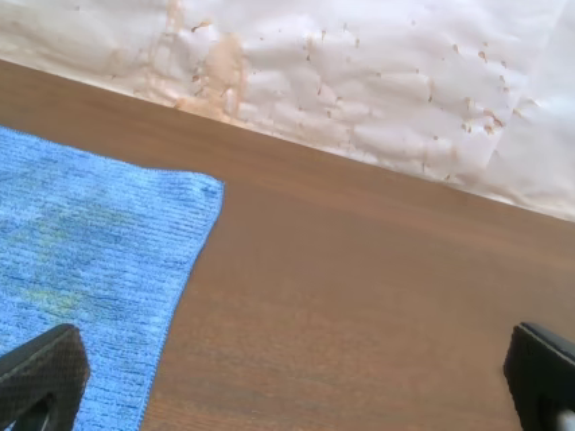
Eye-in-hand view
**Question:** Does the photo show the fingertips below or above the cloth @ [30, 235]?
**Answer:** below

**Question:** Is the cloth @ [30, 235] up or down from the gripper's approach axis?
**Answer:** down

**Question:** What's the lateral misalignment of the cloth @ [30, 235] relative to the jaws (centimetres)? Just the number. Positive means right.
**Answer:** -20.8

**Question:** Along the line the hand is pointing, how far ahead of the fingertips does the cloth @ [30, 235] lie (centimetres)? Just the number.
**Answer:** 19.7

